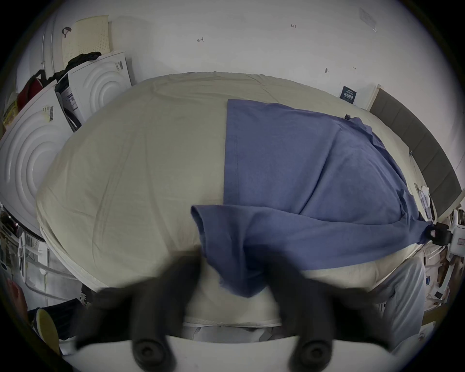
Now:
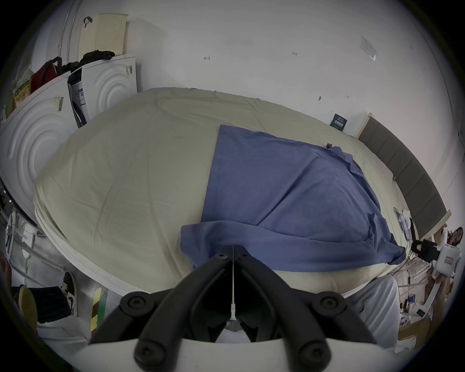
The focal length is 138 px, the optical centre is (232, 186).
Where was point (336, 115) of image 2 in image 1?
[344, 87]
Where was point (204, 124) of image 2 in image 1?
[209, 101]
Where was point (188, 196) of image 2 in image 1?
[201, 185]
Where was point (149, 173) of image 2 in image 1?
[149, 163]
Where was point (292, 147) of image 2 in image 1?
[312, 118]
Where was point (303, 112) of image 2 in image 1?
[310, 85]
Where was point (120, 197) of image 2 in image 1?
[116, 198]
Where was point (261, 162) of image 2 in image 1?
[284, 135]
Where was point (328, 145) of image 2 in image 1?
[347, 116]
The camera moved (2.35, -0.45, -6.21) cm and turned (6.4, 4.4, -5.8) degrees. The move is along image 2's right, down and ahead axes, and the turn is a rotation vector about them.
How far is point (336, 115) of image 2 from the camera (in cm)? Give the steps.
Match in image 1: (344, 87)
Lens distortion: too large to triangulate
Depth by eye ≈ 95.8 cm
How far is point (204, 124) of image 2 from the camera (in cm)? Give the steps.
Match in image 1: (209, 101)
Lens distortion: too large to triangulate
Depth by eye ≈ 43.8 cm
